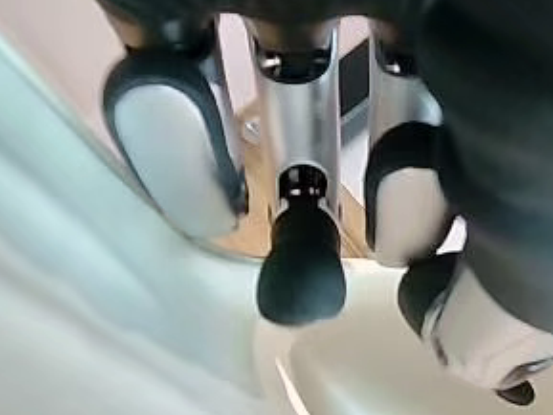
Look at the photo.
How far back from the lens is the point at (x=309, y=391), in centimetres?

About 14.9cm.

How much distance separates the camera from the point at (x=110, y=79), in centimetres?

About 8.2cm.

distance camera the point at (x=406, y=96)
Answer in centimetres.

About 8.9cm.

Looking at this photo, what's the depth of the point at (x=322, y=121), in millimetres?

About 118mm.

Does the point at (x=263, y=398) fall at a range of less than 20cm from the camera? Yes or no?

Yes.

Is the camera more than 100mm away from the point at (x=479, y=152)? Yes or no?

No.

